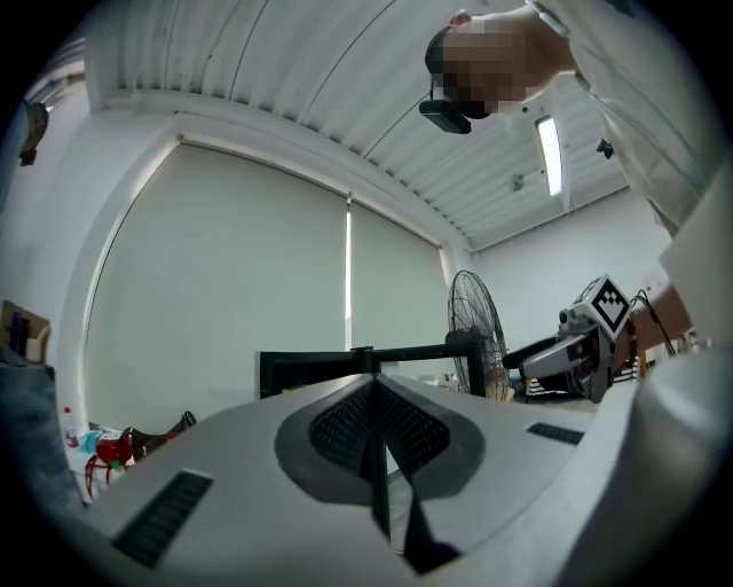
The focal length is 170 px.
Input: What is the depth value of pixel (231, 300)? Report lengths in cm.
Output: Close to 85.6 cm.
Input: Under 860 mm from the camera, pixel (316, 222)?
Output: no
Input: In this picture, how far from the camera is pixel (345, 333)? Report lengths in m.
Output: It's about 1.282 m away.
